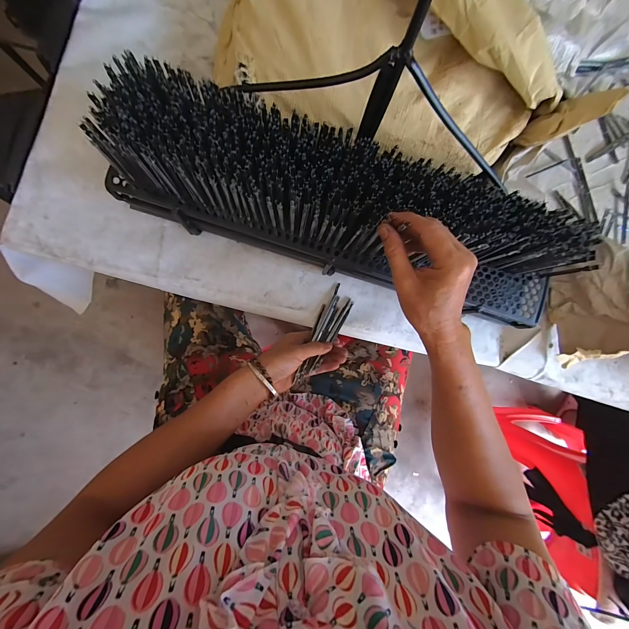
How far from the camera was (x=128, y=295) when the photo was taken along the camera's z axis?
967 mm

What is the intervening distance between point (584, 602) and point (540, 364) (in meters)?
0.660

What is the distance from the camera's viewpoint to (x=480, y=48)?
0.319 metres

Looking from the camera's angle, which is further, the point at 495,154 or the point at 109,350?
the point at 109,350

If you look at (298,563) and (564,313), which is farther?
(564,313)

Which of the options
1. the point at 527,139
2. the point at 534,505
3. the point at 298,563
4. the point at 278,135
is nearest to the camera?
the point at 298,563

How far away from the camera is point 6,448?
2.920ft

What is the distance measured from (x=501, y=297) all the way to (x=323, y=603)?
0.391 meters

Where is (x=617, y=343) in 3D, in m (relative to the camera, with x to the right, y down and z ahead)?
(0.469, 0.044, 0.431)

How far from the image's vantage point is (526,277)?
0.393 m

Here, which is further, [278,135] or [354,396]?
[354,396]

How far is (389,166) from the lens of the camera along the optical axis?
30.6cm

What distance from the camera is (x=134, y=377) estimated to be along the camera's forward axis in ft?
3.149

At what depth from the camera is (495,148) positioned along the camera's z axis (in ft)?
1.223

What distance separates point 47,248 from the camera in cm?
40.6

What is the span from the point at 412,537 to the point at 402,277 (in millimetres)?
224

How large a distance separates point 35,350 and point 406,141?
1.273 metres

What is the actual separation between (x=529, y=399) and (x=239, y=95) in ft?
4.686

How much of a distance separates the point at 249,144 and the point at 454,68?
28.9 centimetres

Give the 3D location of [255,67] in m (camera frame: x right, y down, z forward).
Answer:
(-0.080, -0.333, 0.375)

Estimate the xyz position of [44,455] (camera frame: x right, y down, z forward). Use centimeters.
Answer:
(-88.9, 46.5, 91.7)

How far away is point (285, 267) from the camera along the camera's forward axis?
44.2 cm

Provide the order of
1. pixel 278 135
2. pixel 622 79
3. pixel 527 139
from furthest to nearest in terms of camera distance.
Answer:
pixel 622 79
pixel 527 139
pixel 278 135
